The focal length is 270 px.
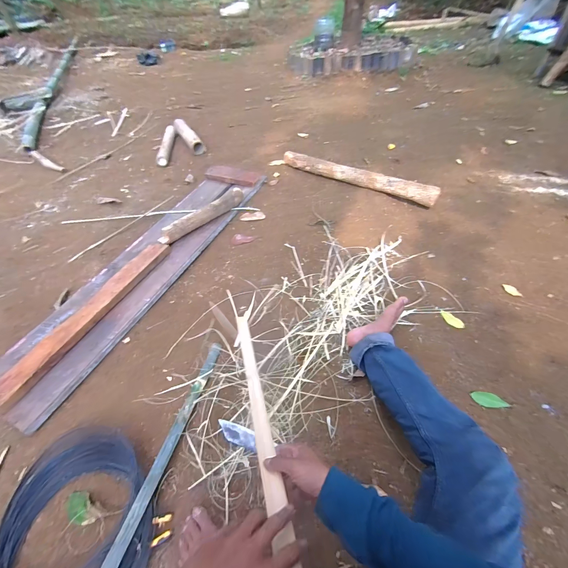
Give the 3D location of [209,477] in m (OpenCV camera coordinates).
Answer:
(-0.181, 0.466, 0.660)

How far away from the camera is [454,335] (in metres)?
0.878

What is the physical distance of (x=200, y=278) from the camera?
3.655 ft

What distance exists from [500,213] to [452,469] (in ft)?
4.158

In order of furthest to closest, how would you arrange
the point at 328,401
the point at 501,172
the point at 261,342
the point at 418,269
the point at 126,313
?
the point at 501,172 > the point at 418,269 > the point at 126,313 > the point at 261,342 > the point at 328,401

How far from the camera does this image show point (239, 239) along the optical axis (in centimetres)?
126.2

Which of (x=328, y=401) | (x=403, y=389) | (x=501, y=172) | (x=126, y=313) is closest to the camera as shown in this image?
(x=403, y=389)

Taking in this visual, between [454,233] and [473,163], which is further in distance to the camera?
[473,163]

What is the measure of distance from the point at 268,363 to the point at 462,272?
2.688 feet

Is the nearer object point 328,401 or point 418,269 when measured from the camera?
point 328,401

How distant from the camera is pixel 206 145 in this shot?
1872mm

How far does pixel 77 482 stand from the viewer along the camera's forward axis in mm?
666

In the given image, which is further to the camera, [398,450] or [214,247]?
[214,247]

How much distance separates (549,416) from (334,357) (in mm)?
568

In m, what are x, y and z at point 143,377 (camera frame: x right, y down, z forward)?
(-0.430, 0.286, 0.842)

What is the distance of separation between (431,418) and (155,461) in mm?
648

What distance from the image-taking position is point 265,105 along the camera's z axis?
2.380 meters

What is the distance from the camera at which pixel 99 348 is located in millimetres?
896

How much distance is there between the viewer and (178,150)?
1898mm

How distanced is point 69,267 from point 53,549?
96.2 cm

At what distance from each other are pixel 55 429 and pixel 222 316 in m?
0.539

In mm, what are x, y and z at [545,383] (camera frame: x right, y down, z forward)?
(727, 278, 764)

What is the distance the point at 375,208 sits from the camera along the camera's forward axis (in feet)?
4.408
